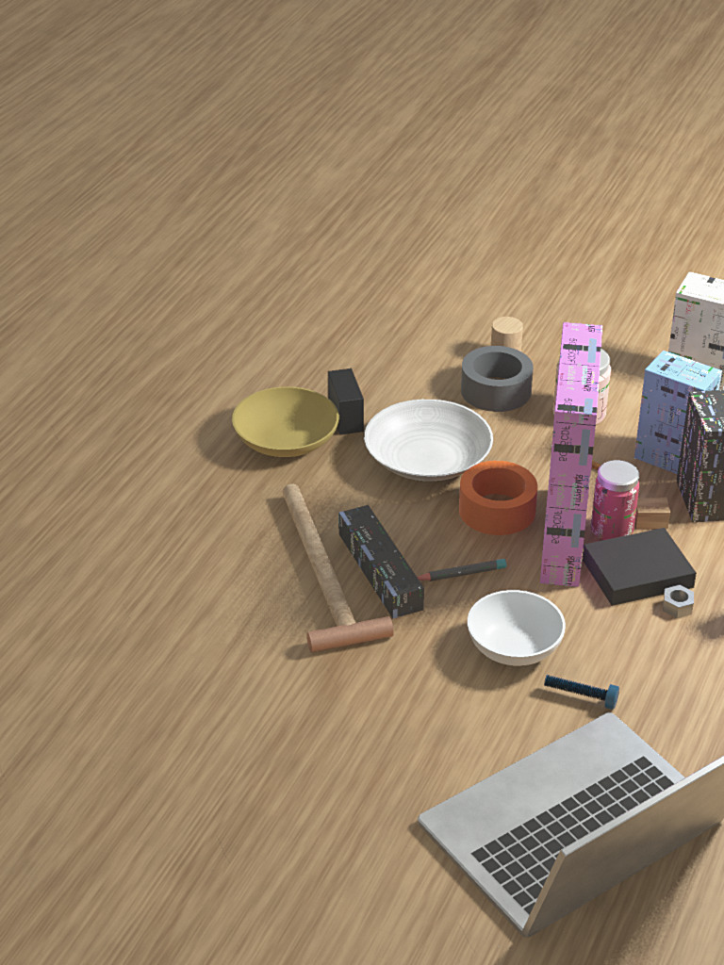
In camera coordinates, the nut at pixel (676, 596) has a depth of 2.38 metres.
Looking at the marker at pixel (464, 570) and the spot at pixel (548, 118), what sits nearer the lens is the marker at pixel (464, 570).
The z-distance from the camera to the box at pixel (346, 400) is 2.63 metres.
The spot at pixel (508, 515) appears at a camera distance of 2.47 metres.
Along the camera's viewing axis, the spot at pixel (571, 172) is 3.32 metres out.
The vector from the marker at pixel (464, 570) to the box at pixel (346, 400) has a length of 0.37 metres.
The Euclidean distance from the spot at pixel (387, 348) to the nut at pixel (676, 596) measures 0.71 metres.
